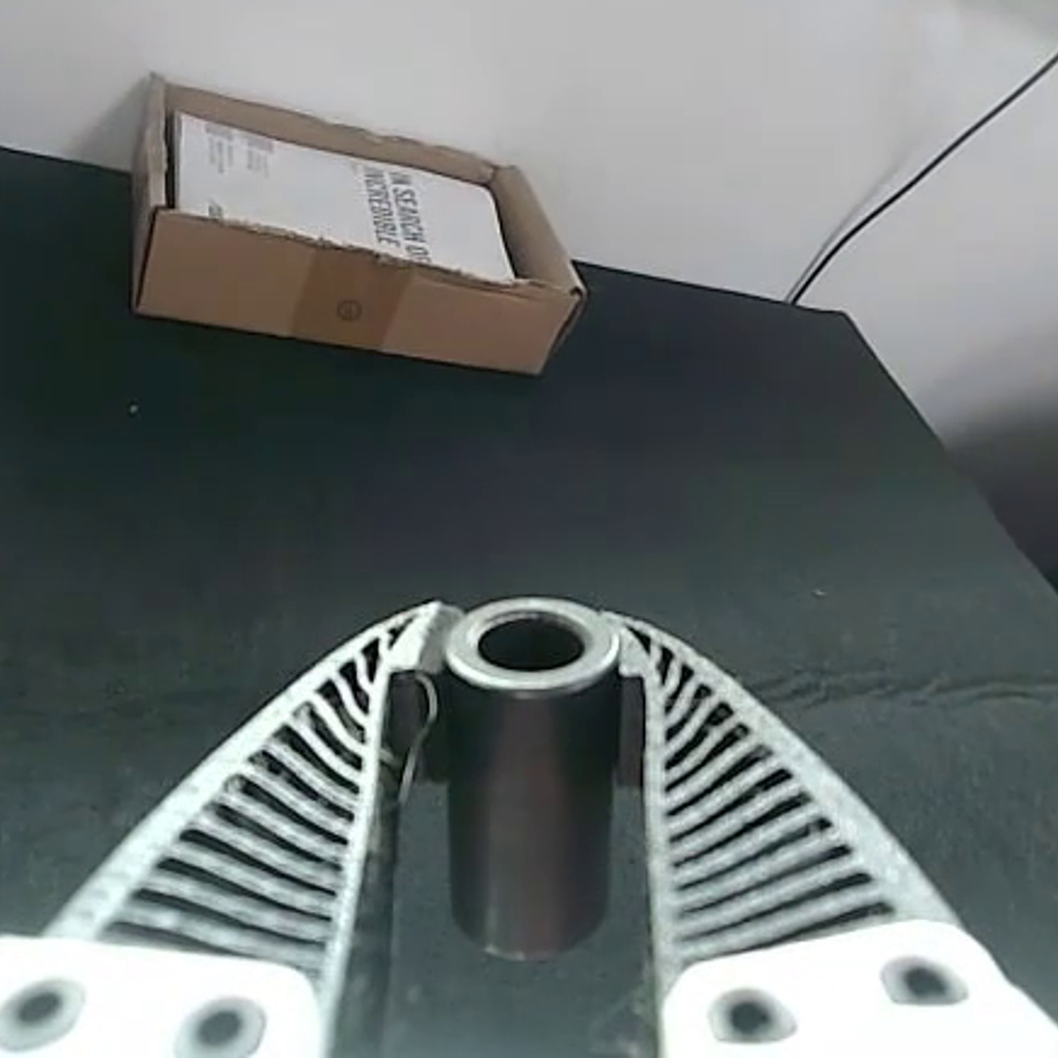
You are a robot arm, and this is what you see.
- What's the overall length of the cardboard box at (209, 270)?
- I'd say 18.9 centimeters.
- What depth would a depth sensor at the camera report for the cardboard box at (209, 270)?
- Depth: 45.1 centimeters.
